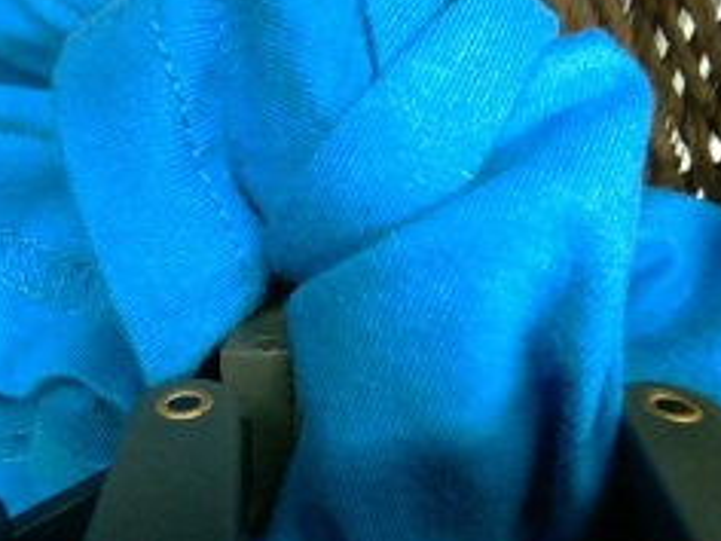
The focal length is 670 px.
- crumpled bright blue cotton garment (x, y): 410,209
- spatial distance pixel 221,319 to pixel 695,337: 6.3 cm.
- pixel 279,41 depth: 7.5 cm.
